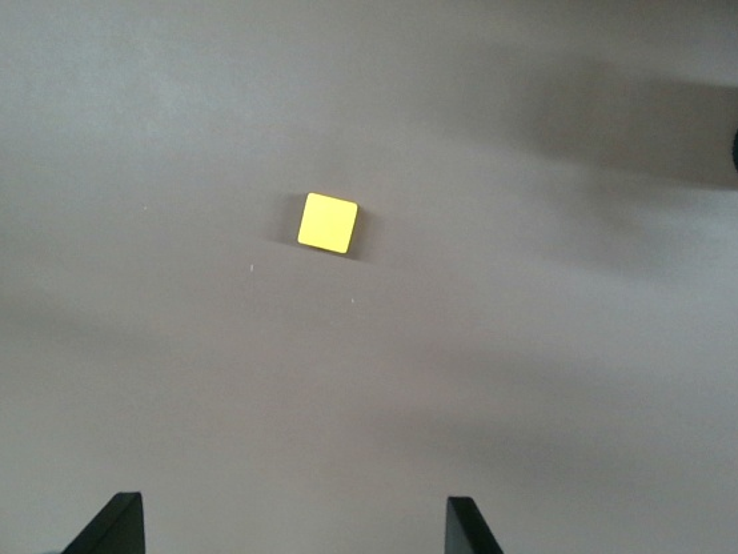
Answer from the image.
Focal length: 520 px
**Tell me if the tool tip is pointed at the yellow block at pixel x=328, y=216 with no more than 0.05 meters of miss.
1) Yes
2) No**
2

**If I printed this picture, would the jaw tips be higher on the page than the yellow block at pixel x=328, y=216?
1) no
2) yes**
1

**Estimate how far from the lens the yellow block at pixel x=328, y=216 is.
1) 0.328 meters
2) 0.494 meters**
2

